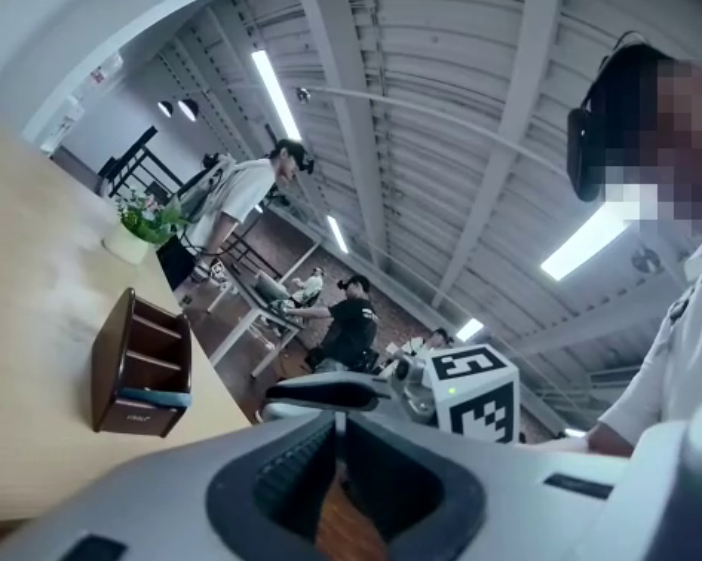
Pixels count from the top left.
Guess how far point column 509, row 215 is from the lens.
1811 mm
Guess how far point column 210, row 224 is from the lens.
985 mm
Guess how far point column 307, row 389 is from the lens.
186 mm
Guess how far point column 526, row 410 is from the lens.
3124 mm
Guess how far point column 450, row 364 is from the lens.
169 mm
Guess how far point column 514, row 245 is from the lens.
2020 mm
